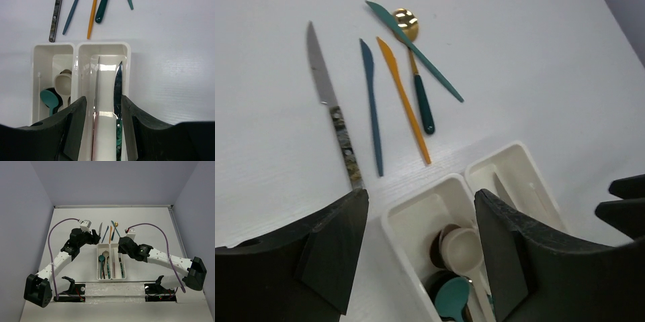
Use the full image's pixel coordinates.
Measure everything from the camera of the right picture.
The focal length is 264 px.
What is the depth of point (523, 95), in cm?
42.5
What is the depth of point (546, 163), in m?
0.405
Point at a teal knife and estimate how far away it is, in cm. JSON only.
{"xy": [419, 53], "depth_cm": 36.8}
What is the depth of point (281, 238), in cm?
7.9
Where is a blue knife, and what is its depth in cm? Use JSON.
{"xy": [371, 101], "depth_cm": 32.9}
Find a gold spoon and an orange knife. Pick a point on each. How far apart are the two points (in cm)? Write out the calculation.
Gold spoon: at (404, 20), depth ≈ 36.2 cm
Orange knife: at (404, 97), depth ≈ 34.4 cm
Offset across the image ≈ 11.3 cm
Depth offset = 36.2 - 34.4 = 1.8 cm
Straight-line distance = √(offset across the image² + depth offset²) = √(11.3² + 1.8²) = 11.4 cm
